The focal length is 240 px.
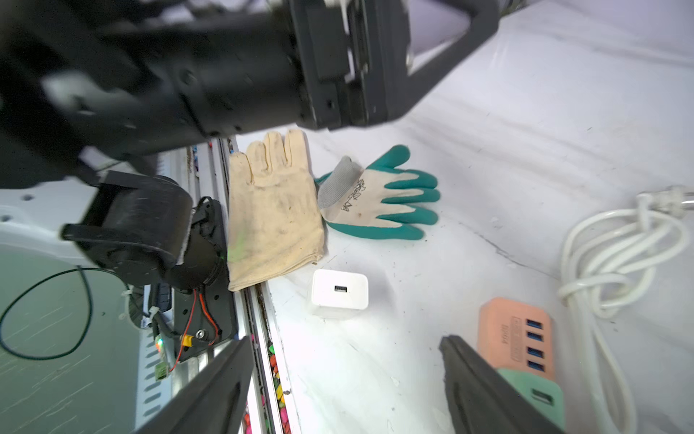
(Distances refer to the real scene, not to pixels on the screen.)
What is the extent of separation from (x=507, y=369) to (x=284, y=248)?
0.251 metres

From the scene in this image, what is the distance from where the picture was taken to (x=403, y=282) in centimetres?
28.1

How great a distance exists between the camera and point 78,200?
0.202 m

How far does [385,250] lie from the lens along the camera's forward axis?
303 millimetres

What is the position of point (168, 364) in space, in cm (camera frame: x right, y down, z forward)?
(-18.4, 15.0, 25.7)

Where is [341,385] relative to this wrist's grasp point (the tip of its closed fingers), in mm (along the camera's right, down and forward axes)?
(-2, 110, 147)

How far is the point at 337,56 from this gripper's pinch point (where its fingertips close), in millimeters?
118

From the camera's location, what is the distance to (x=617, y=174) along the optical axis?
302 mm

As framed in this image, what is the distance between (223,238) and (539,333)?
1.229 ft

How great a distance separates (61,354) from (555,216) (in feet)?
2.049

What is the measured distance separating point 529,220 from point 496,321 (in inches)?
5.43

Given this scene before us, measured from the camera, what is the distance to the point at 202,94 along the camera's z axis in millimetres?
122

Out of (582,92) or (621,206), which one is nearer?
(621,206)

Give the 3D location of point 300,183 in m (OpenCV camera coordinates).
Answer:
(-0.063, -0.040, 0.359)

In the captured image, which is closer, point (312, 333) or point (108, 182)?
point (108, 182)

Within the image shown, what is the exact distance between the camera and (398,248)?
0.989ft

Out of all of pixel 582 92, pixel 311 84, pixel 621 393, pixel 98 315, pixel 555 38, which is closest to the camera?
pixel 311 84

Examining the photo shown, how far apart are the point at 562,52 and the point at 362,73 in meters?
0.538

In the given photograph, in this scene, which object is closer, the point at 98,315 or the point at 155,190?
the point at 155,190

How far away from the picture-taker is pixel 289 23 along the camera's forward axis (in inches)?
4.66

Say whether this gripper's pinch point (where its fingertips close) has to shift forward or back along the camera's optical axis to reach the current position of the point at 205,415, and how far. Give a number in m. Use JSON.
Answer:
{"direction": "back", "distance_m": 0.024}

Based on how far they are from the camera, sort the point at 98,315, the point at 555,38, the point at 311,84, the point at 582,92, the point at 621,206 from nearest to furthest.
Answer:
the point at 311,84, the point at 621,206, the point at 98,315, the point at 582,92, the point at 555,38

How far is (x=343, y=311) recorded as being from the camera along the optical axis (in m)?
0.230

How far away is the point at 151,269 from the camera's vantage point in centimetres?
22.1

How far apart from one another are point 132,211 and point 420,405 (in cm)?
30.4

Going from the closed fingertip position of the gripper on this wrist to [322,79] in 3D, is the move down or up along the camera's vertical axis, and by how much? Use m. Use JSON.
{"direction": "up", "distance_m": 0.109}

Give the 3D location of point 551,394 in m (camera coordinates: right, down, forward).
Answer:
(0.137, 0.111, 0.159)
